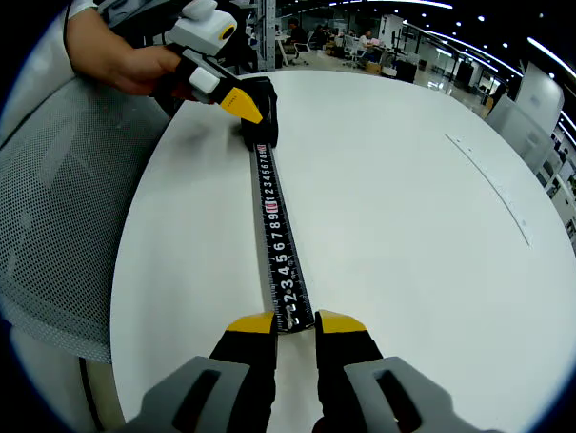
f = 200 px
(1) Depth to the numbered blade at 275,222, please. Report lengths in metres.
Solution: ~0.169 m
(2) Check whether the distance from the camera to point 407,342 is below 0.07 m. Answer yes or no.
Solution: No
